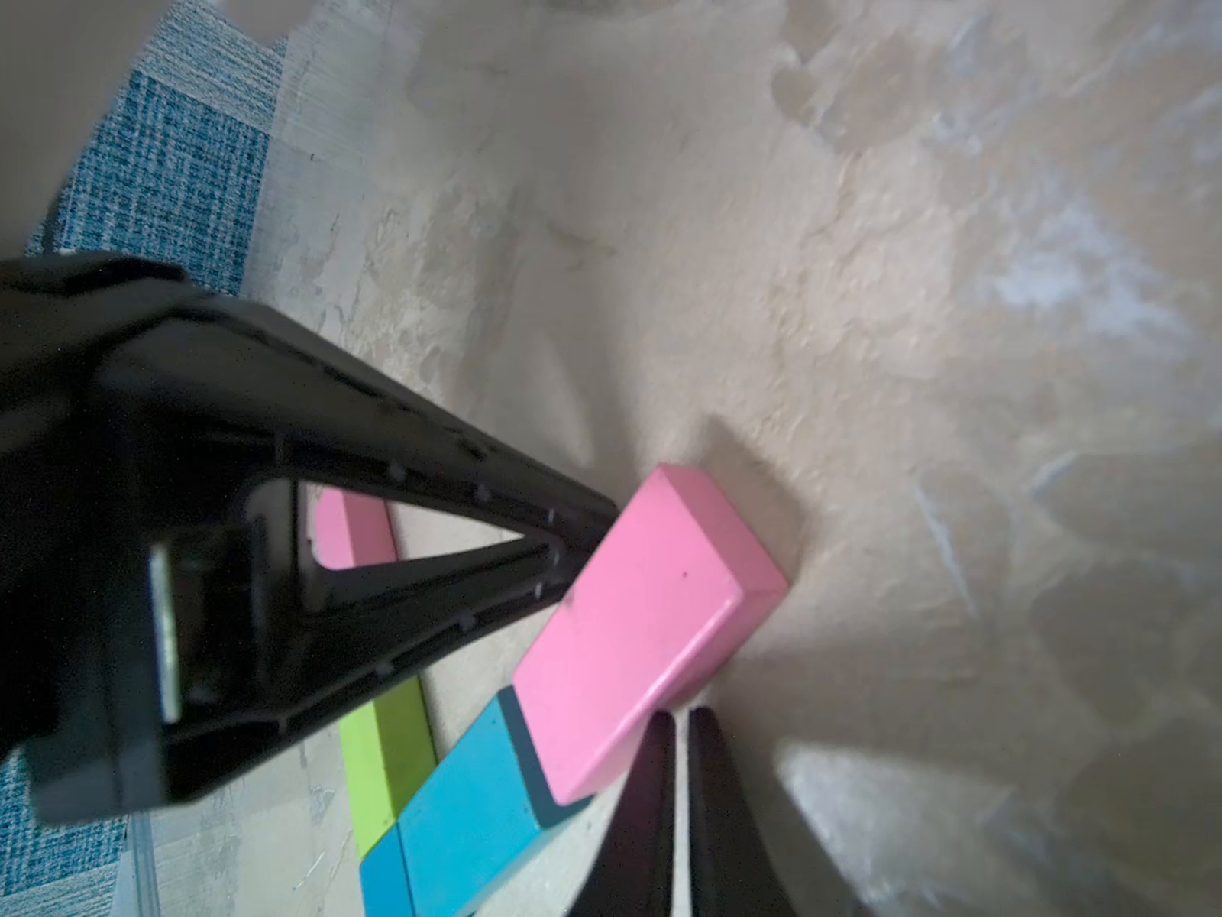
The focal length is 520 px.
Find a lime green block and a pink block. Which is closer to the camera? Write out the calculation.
Lime green block: at (387, 743), depth: about 15.2 cm
Pink block: at (683, 584), depth: about 9.0 cm
Compare the depths: 9.0 < 15.2
Closer: pink block
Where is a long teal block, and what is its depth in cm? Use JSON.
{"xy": [484, 816], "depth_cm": 11.5}
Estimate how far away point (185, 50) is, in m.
0.423
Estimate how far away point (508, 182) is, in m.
0.167
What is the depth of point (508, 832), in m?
0.109
